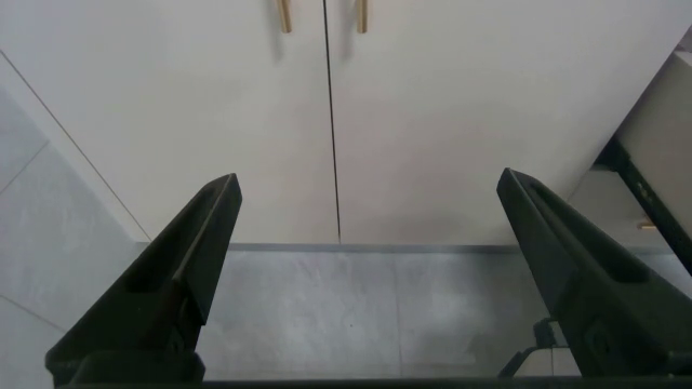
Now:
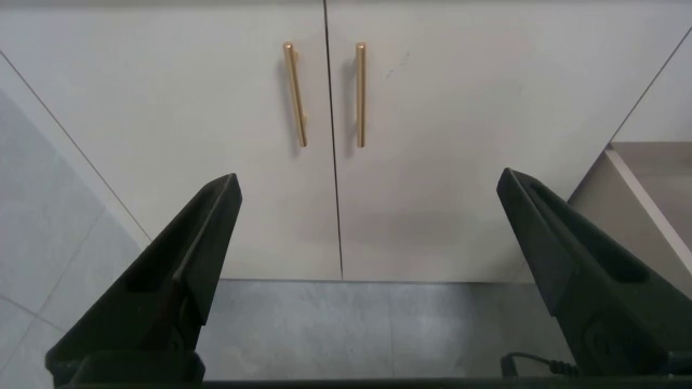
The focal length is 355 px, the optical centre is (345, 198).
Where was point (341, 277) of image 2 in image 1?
[338, 241]
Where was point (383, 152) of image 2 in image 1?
[389, 43]
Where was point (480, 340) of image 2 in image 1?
[500, 314]
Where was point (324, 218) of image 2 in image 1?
[316, 149]
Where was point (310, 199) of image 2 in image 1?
[298, 119]
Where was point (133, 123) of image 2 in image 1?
out of view
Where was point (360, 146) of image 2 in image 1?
[360, 29]
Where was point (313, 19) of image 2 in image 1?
out of view
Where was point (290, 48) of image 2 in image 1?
out of view
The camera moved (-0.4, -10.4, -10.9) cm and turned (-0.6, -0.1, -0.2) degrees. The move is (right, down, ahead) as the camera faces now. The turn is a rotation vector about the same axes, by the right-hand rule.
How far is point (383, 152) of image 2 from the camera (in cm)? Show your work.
Match in image 1: (389, 43)
Lens distortion: small
Corrected for the turn = (389, 43) rotated by (0.6, 0.1, 0.2) degrees = (390, 39)
Parallax in y = 39 - 152 = -113 px
Pixels from centre = 39 - 198 = -159 px
Depth = (focal length * move down - pixels from centre * move ahead) / parallax = (355 * (-10.4) - (-159) * (-10.9)) / (-113) = (-3692 - 1733.1) / (-113) = -5425.1 / (-113) = 48.0 cm
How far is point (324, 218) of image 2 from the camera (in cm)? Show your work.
Match in image 1: (316, 149)
Lens distortion: small
Corrected for the turn = (316, 149) rotated by (0.6, 0.1, 0.2) degrees = (317, 145)
Parallax in y = 145 - 218 = -73 px
Pixels from centre = 145 - 198 = -53 px
Depth = (focal length * move down - pixels from centre * move ahead) / parallax = (355 * (-10.4) - (-53) * (-10.9)) / (-73) = (-3692 - 577.7) / (-73) = -4269.7 / (-73) = 58.5 cm
